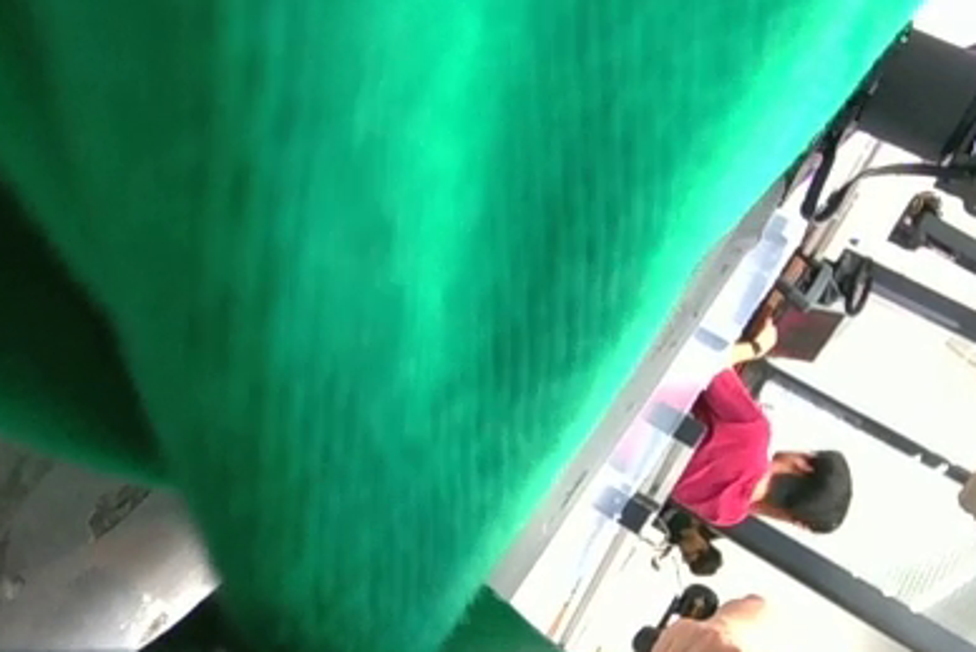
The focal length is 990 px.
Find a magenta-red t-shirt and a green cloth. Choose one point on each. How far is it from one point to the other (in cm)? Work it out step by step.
Magenta-red t-shirt: at (728, 469), depth ≈ 269.1 cm
Green cloth: at (262, 129), depth ≈ 5.8 cm
Gap in the image plane ≈ 104.5 cm
Depth gap = 269.1 - 5.8 = 263.3 cm
Total distance = √(gap in the image plane² + depth gap²) = √(104.5² + 263.3²) = 283.3 cm
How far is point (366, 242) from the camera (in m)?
0.064
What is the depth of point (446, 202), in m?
0.067
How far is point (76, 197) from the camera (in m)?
0.063
